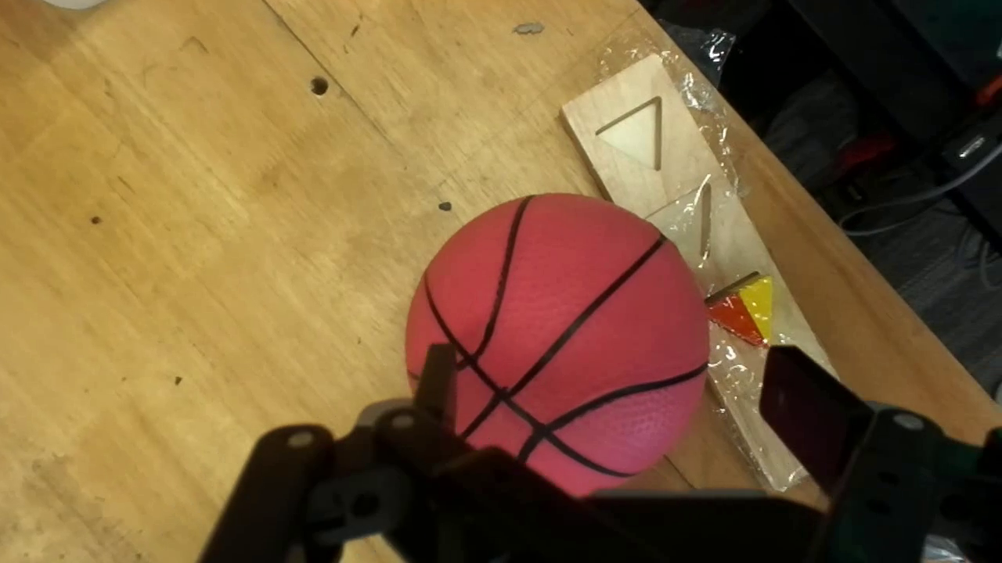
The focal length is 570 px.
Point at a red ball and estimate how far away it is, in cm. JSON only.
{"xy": [558, 294], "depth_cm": 18.1}
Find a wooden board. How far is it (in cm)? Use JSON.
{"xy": [673, 186], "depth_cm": 27.5}
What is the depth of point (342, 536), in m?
0.114
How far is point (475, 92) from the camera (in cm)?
29.3
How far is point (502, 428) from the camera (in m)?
0.185
